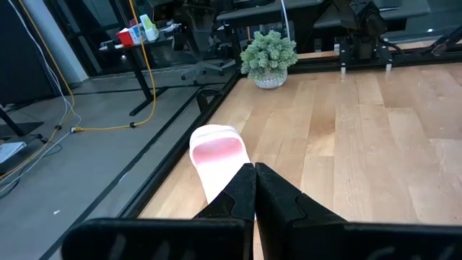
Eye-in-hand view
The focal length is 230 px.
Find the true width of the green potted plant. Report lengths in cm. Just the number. 12
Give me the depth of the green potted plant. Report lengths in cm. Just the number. 58
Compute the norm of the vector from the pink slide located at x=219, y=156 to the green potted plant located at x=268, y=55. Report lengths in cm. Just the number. 30
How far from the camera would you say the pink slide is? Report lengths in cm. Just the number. 43
